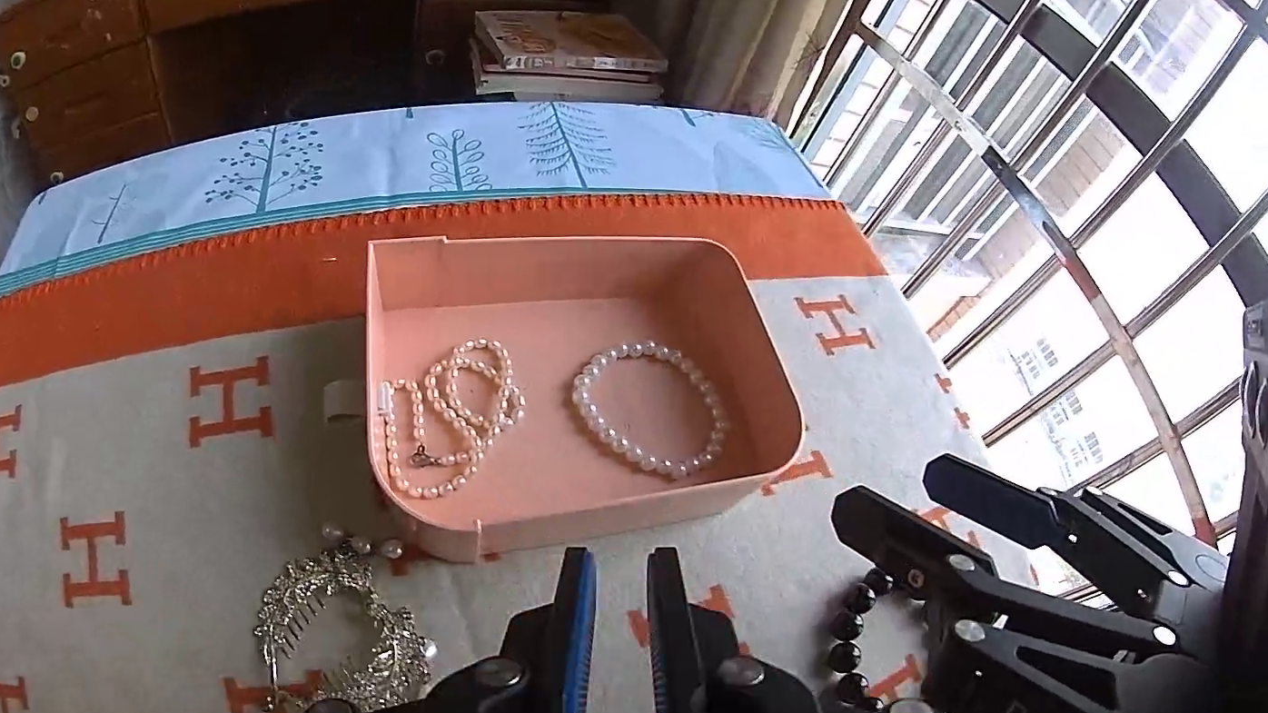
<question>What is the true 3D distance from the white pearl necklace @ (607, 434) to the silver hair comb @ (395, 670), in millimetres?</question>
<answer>138 millimetres.</answer>
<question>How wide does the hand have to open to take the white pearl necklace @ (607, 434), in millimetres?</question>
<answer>77 millimetres.</answer>
